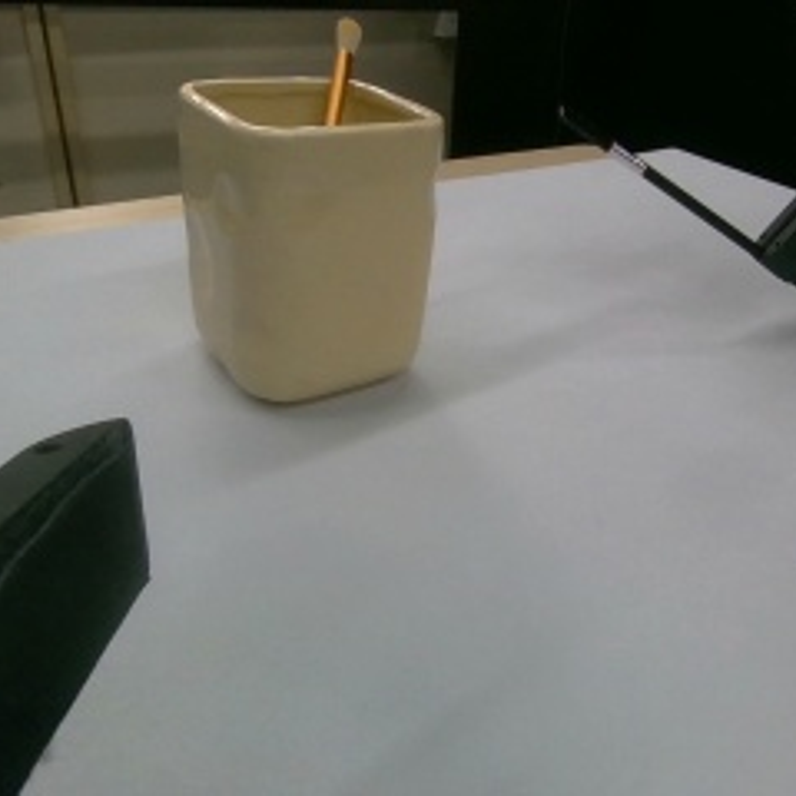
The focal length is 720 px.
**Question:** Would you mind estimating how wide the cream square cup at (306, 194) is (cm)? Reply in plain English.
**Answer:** To grasp the cream square cup at (306, 194), the gripper must open about 9.4 cm.

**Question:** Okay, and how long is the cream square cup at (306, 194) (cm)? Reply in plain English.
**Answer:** At full length, the cream square cup at (306, 194) measures close to 13.5 cm.

